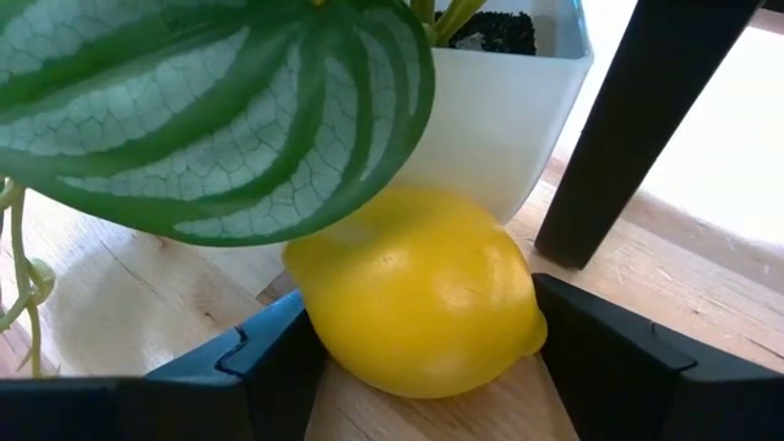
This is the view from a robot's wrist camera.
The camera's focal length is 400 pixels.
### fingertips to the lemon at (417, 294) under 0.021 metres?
no

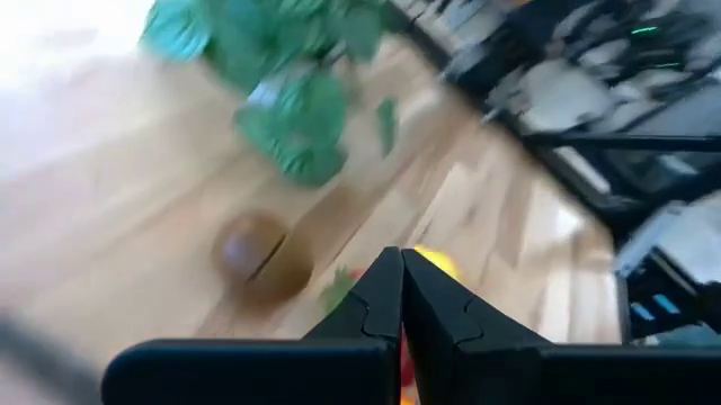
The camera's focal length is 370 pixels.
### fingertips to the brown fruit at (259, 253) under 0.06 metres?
no

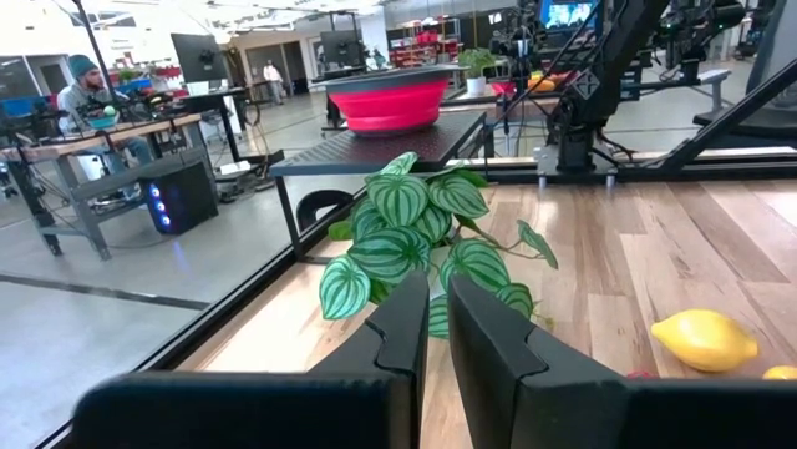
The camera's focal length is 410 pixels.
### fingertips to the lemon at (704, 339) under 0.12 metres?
no

